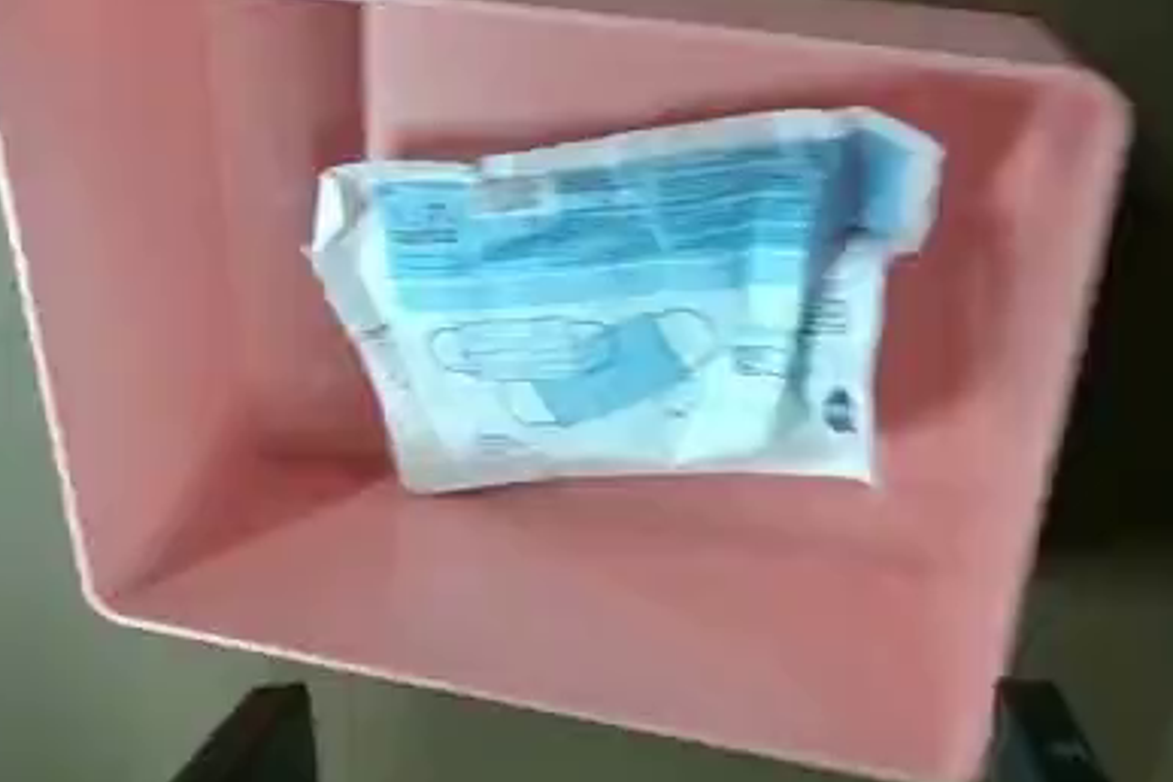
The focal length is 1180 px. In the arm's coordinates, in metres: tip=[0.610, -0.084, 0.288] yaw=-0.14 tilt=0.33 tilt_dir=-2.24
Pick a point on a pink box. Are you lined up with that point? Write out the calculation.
Pink box: at (174, 86)
Where the gripper would land: (831, 158)
Gap right in the image ≈ -0.235 m
Gap up in the image ≈ 0.015 m
Image right, in the arm's axes = (cos(yaw), sin(yaw)) = (cos(-0.14), sin(-0.14)) = (0.990, -0.140)
Image up, in the arm's axes = (-sin(yaw), cos(yaw)) = (0.140, 0.990)
Move = gap right × image right + gap up × image up = -0.235 × (0.990, -0.140) + 0.015 × (0.140, 0.990) = (-0.231, 0.048) m
Goal = tip + move = (0.610, -0.084) + (-0.231, 0.048) = (0.379, -0.036) m
Length of the move = √((-0.231)² + 0.048²) = 0.236 m
Lined up (within 0.02 m)? 0.236 ≥ 0.02, so no
